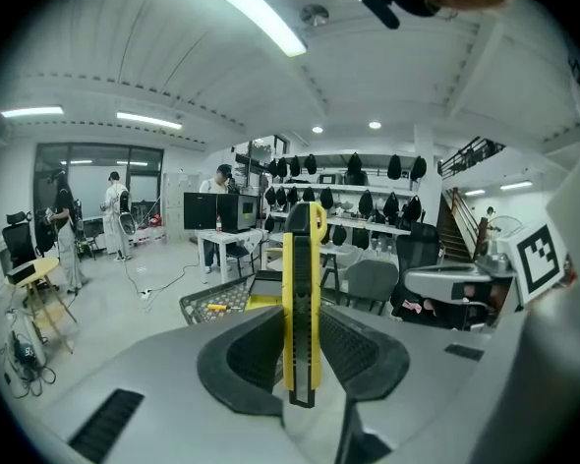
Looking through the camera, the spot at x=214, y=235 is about 166.6 centimetres away.
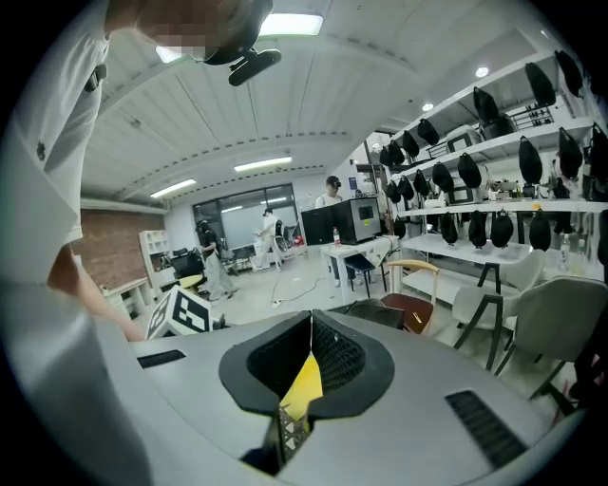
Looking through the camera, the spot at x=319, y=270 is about 320.5 centimetres away.
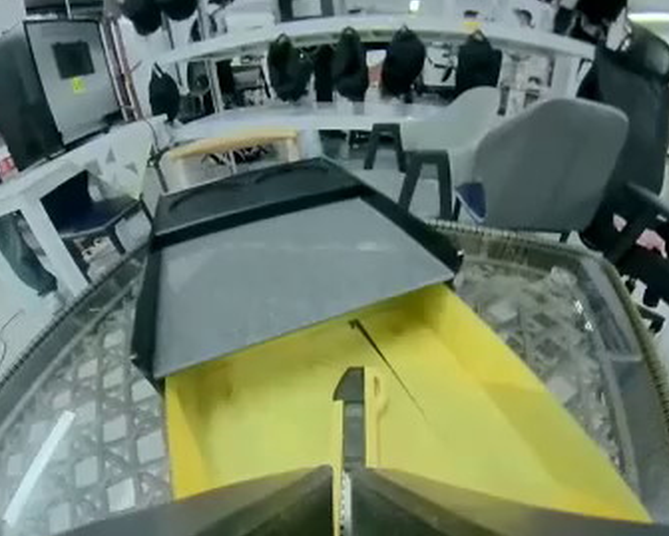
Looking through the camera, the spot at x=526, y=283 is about 30.0 centimetres away.
